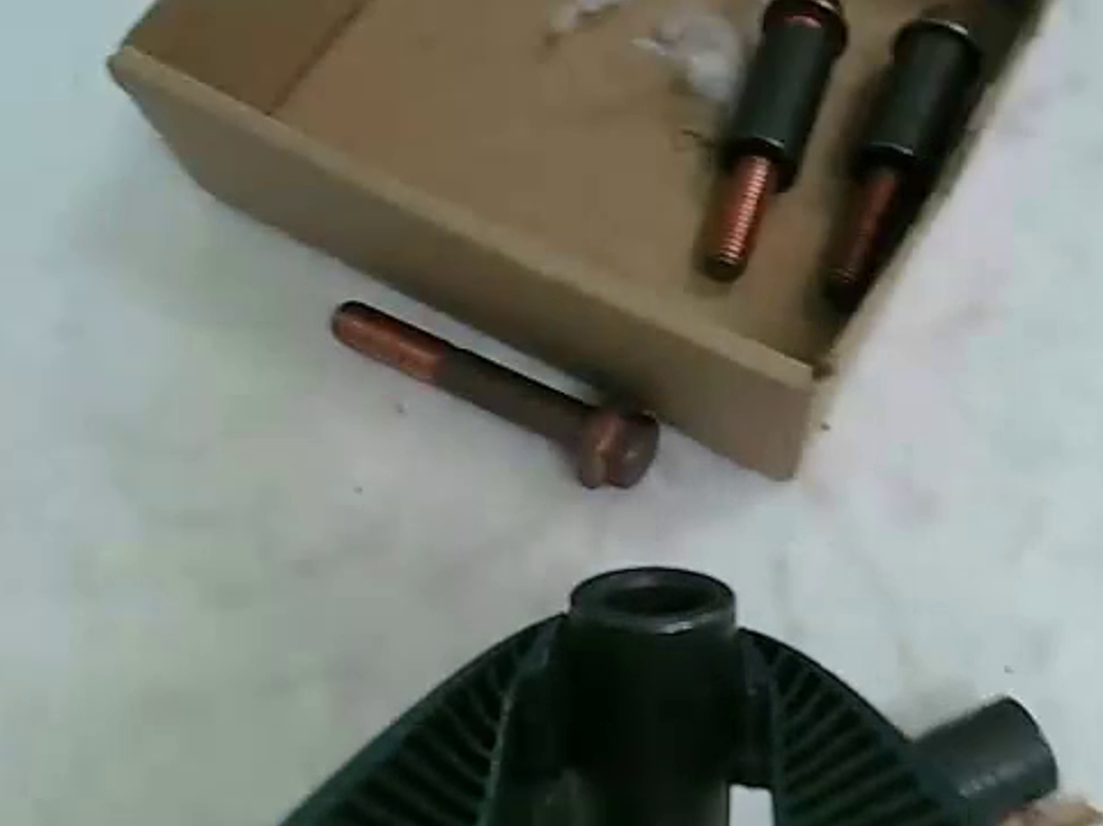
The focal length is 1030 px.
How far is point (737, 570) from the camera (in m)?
0.21
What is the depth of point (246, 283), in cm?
23.2
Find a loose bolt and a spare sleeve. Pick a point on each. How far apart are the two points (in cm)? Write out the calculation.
Loose bolt: pixel (496, 391), depth ~ 21.2 cm
Spare sleeve: pixel (989, 758), depth ~ 17.8 cm
Gap across the image ~ 11.3 cm
Depth gap = 21.2 - 17.8 = 3.4 cm
Total distance = sqrt(gap across the image**2 + depth gap**2) = sqrt(11.3**2 + 3.4**2) = 11.8 cm
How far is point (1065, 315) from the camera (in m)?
0.23
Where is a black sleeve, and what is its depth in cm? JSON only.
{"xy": [652, 746], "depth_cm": 12.1}
